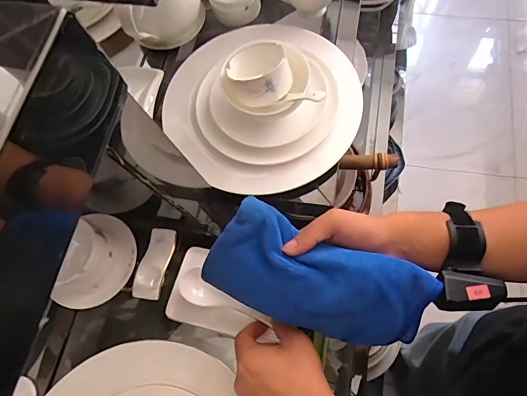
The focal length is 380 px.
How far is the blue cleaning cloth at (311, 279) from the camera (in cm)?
35.3
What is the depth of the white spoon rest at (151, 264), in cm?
45.2
